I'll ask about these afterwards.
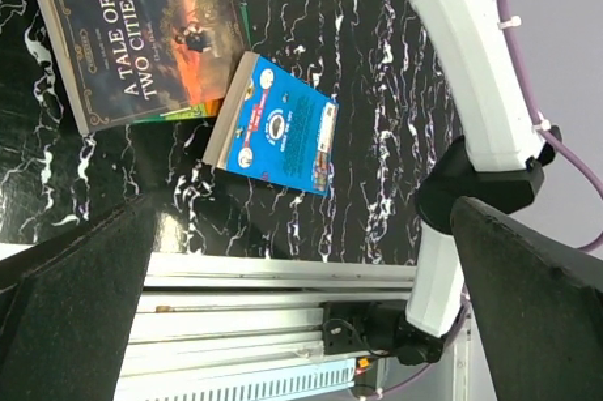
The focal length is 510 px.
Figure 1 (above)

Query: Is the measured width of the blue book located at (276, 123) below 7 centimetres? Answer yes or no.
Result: No
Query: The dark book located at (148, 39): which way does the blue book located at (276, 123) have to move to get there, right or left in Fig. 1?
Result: left
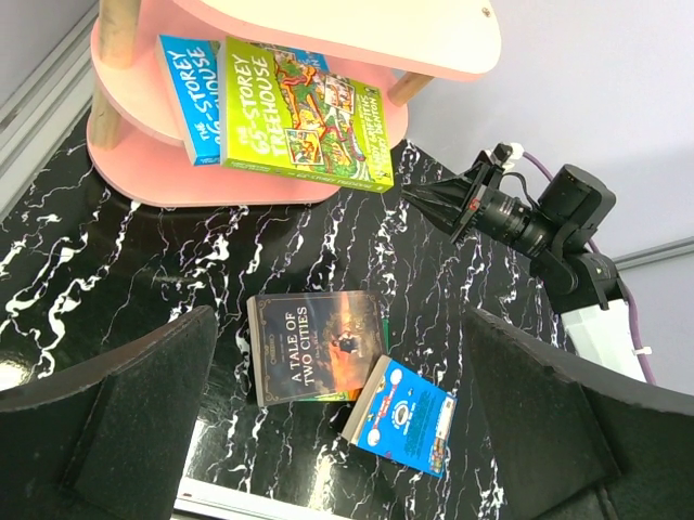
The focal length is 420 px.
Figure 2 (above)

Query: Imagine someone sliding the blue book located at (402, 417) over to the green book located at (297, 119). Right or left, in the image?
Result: left
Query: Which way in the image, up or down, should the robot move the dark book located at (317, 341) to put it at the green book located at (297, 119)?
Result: up
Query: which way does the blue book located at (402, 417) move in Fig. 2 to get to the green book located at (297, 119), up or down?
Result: up
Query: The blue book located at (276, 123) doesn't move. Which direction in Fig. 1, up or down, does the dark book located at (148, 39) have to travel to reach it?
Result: down
